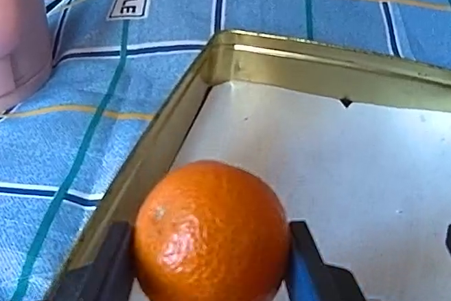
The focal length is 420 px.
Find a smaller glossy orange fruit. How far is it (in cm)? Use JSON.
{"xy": [211, 241], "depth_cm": 9.8}
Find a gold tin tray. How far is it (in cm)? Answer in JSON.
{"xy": [237, 64], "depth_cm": 29.4}
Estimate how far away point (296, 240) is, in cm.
10.7
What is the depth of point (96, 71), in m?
0.322
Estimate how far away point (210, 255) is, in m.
0.097
